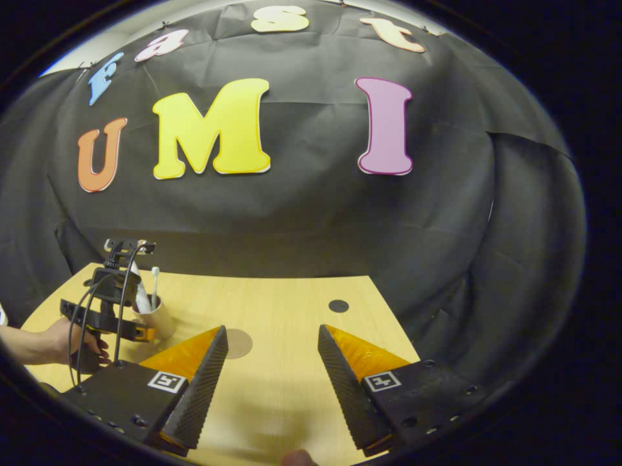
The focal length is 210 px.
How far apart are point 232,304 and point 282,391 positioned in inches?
11.77

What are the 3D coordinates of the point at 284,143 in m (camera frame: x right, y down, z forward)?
(-0.056, -0.254, 0.485)

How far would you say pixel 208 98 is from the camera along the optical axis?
0.421 meters

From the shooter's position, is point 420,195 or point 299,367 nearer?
point 299,367

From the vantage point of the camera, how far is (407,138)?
495mm

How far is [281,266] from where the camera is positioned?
622 mm

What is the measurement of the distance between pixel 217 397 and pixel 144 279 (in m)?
0.539

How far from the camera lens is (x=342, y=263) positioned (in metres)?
0.639

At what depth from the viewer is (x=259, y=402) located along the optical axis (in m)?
0.234

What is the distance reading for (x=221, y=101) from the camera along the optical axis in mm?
426

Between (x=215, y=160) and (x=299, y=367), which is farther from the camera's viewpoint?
(x=215, y=160)

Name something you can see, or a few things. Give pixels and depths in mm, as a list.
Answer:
- cup [159,318]: 311 mm

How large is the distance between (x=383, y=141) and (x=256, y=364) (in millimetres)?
650

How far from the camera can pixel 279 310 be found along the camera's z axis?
1.608ft

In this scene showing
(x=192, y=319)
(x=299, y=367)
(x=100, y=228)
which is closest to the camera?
(x=299, y=367)

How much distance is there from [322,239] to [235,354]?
0.401m

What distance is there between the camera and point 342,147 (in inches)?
19.64

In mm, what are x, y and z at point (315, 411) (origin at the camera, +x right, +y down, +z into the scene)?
(28, 322, 226)
